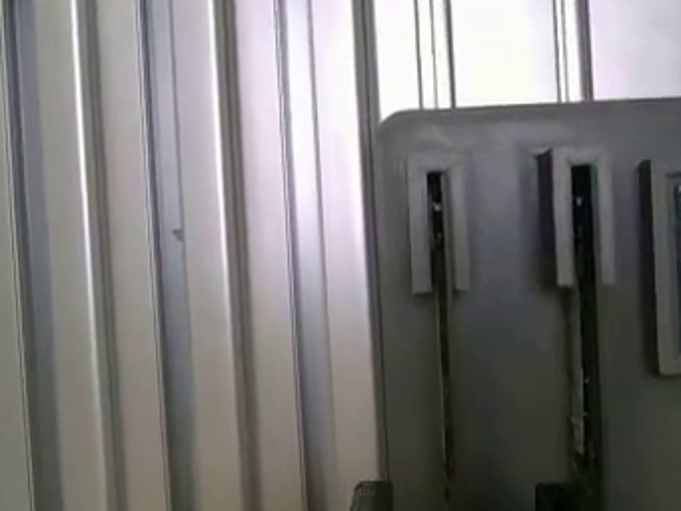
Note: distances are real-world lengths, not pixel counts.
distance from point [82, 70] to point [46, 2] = 2.2 centimeters
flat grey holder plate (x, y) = [510, 316]
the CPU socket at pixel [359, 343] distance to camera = no CPU socket in view
